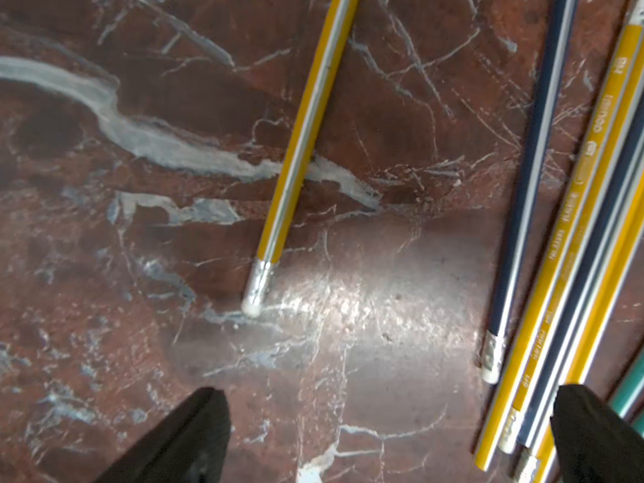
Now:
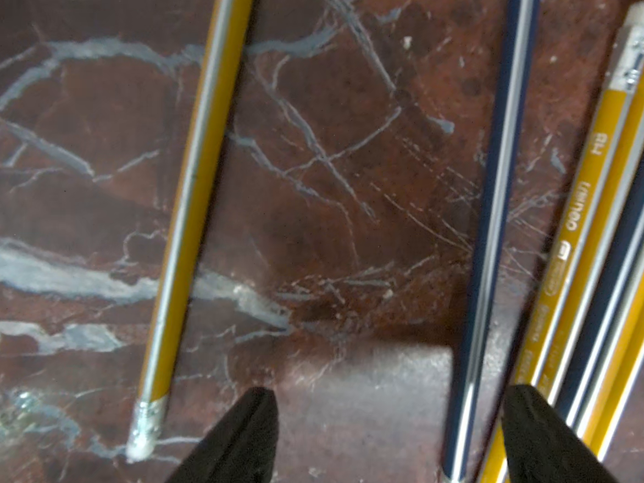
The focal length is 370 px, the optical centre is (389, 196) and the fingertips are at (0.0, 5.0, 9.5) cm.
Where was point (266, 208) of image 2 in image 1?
[370, 104]
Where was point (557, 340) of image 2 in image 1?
[581, 221]
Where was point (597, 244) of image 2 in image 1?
[614, 145]
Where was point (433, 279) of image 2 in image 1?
[491, 172]
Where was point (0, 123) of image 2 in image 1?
[160, 14]
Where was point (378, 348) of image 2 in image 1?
[446, 228]
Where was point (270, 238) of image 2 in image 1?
[371, 130]
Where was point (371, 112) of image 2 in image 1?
[457, 30]
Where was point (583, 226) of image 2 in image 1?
[606, 129]
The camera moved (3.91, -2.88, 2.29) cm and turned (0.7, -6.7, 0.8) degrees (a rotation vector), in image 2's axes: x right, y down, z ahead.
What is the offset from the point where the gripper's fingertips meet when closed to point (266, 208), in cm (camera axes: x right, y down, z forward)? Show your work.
Same point in image 1: (370, 104)
Lens distortion: small
With the camera's turn undone = (370, 104) rotated by (-0.7, 6.7, -0.8) degrees = (412, 109)
Disparity in x = 412 − 266 = 146 px
Pixels from centre = 412 − 389 = 23 px
Depth = (focal length × move right − pixels from centre × move ahead) / disparity = (370 × 3.91 − 23 × 2.29) / 146 = (1446.7 − 52.67) / 146 = 1394.03 / 146 = 9.5 cm
Right of the camera = (x − centre x) × depth / focal length = (266 − 389) × 9.5 / 370 = -3.2 cm
Down from the camera = (y − centre y) × depth / focal length = (208 − 196) × 9.5 / 370 = 0.3 cm
Offset = (right, down, depth) − fingertips = (-3.2, 0.3, 9.5) − (0.0, 5.0, 9.5) = (-3.2, -4.7, 0.0) cm
If I closed now, would that point be between the fingertips? no
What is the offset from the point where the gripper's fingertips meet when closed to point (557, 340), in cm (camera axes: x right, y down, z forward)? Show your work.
Same point in image 1: (581, 221)
Lens distortion: small
With the camera's turn undone = (581, 221) rotated by (-0.7, 6.7, -0.8) degrees = (640, 224)
Disparity in y = 224 − 340 = -116 px
Pixels from centre = 224 − 196 = 28 px
Depth = (focal length × move down − pixels from centre × move ahead) / disparity = (370 × (-2.88) − 28 × 2.29) / (-116) = (-1065.6 − 64.12) / (-116) = -1129.72 / (-116) = 9.7 cm
Right of the camera ≈ 4.4 cm
Down from the camera ≈ 3.5 cm
Offset = (right, down, depth) − fingertips = (4.4, 3.5, 9.7) − (0.0, 5.0, 9.5) = (4.4, -1.5, 0.2) cm
If I closed now, would that point be between the fingertips? maybe
